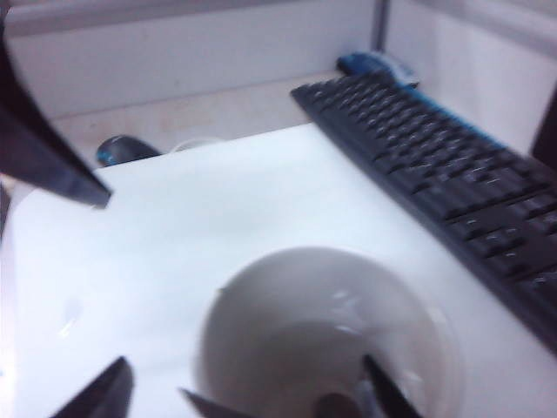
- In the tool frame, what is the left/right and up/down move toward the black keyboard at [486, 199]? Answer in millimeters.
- 171 millimeters right, 84 millimeters down
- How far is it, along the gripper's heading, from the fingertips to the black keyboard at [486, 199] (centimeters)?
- 22.4 centimeters
